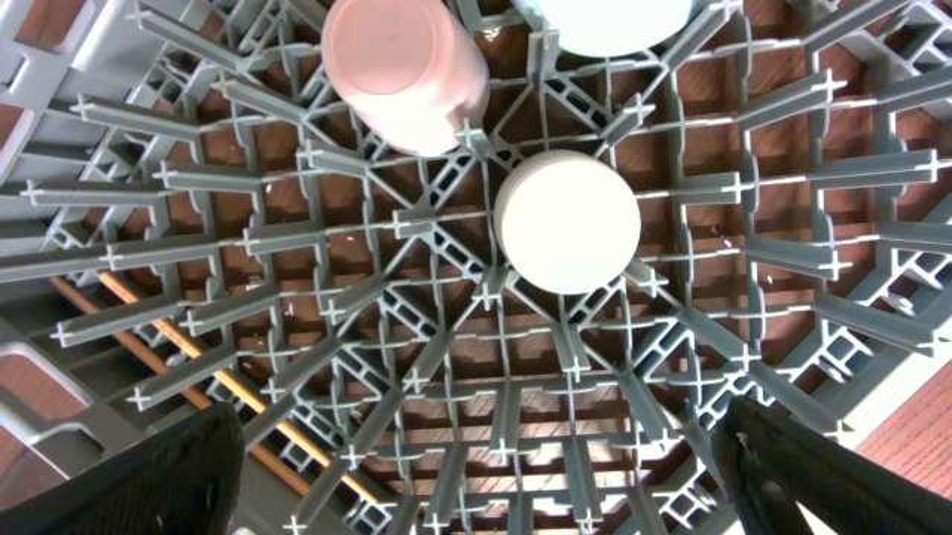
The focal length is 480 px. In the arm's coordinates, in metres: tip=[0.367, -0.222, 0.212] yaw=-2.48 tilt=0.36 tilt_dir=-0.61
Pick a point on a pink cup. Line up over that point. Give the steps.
Pink cup: pixel (408, 73)
Going straight down, the gripper lands at: (510, 293)
Offset right in the picture ≈ -0.039 m
Offset up in the picture ≈ 0.104 m
Picture right, in the arm's axes = (cos(yaw), sin(yaw)) = (cos(-2.48), sin(-2.48)) = (-0.789, -0.614)
Picture up, in the arm's axes = (-sin(yaw), cos(yaw)) = (0.614, -0.789)
Move = offset right × picture right + offset up × picture up = -0.039 × (-0.789, -0.614) + 0.104 × (0.614, -0.789) = (0.095, -0.058) m
Target = tip + move = (0.367, -0.222) + (0.095, -0.058) = (0.462, -0.280) m
Length of the move = √(0.095² + (-0.058)²) = 0.111 m
Lined up to begin with (within 0.02 m)? 0.111 ≥ 0.02, so no
